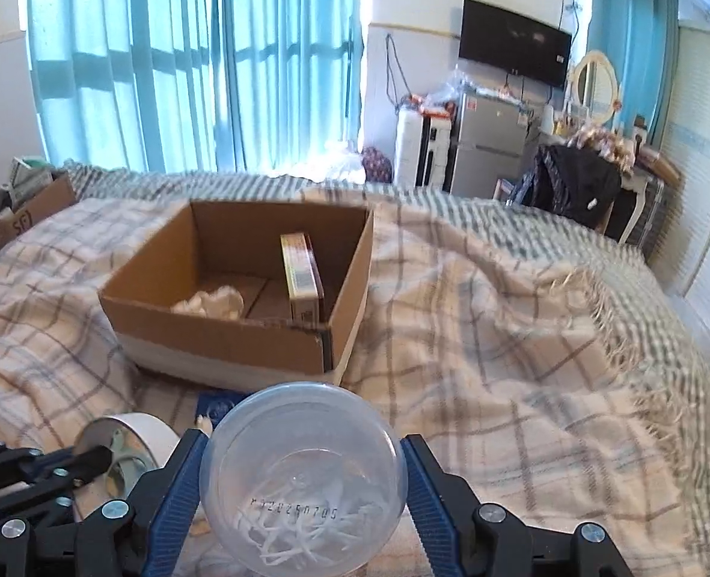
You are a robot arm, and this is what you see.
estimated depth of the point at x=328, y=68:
213 cm
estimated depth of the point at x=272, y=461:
10 cm
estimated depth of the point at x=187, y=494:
8 cm
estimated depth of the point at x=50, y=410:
23 cm
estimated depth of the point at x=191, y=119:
179 cm
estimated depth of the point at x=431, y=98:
198 cm
